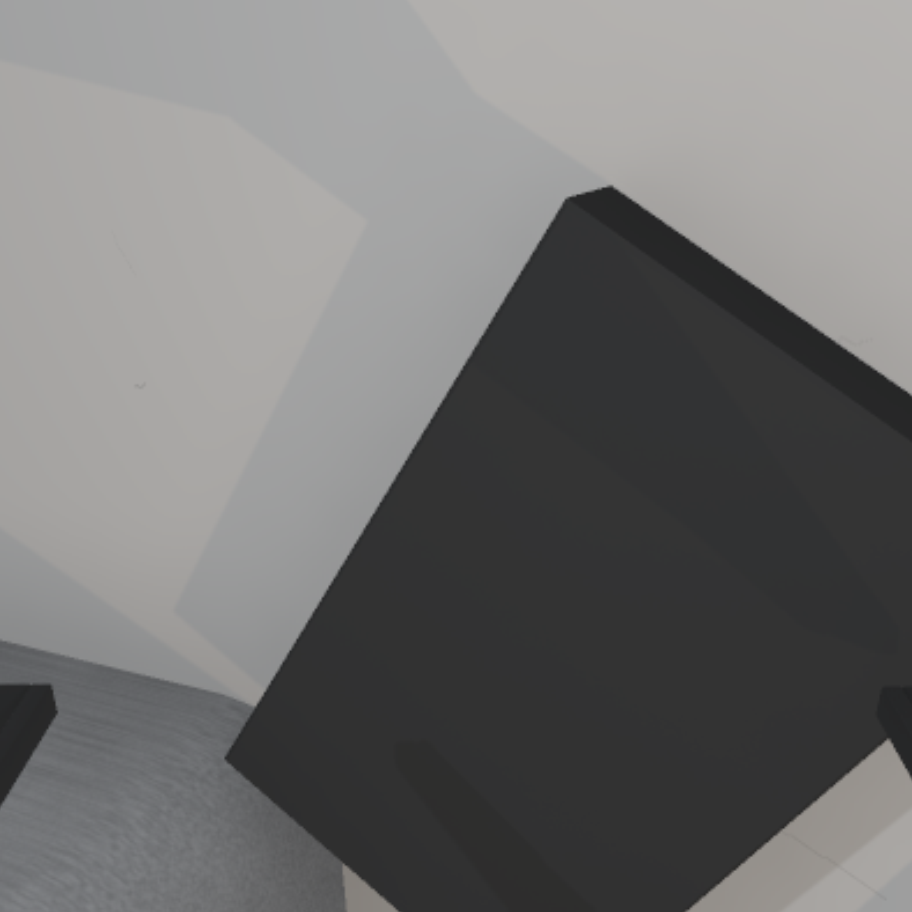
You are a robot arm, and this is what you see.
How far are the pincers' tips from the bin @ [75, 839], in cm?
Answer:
9.0 centimeters
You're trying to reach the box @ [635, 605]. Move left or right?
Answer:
Right
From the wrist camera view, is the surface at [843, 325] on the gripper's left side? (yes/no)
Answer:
No
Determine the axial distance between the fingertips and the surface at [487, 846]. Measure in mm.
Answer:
23 millimeters
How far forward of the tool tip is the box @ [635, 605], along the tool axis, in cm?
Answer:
1.9 centimeters
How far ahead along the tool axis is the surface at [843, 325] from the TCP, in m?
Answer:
0.034 meters
